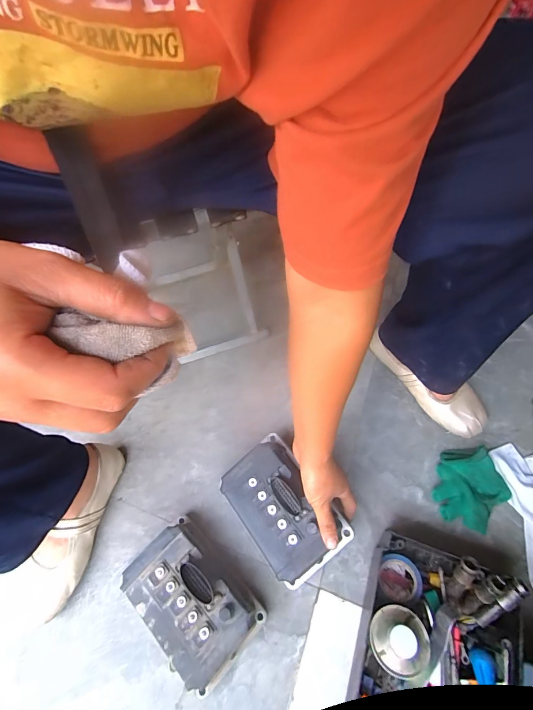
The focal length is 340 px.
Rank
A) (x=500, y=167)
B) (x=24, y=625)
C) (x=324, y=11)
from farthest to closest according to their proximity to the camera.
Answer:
(x=24, y=625) > (x=500, y=167) > (x=324, y=11)

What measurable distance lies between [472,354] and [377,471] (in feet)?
0.79

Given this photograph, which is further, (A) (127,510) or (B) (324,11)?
(A) (127,510)

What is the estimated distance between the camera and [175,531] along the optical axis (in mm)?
486

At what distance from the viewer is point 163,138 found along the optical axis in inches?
11.53

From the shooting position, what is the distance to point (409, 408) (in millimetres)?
632

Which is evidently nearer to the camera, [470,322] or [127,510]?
[470,322]

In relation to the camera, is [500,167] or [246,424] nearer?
[500,167]

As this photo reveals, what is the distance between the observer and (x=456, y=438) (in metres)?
0.59

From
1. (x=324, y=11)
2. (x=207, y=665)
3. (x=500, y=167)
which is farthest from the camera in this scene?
(x=207, y=665)

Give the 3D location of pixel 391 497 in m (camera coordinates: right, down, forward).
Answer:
(0.201, 0.228, 0.547)

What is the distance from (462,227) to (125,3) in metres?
0.28

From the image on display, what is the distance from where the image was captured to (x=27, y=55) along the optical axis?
0.560 feet

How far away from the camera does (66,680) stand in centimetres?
45.6

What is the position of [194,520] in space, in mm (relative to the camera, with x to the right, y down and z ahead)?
(-115, 262, 541)

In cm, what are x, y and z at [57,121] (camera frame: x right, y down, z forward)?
(-13.2, -14.7, 21.5)

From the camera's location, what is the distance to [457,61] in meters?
0.16

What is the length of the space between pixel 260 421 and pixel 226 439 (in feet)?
0.23

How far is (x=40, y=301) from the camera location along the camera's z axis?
6.18 inches

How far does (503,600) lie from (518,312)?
1.147 ft

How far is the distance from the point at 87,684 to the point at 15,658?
108 mm

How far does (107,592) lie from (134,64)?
2.053 feet

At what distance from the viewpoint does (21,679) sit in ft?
1.51
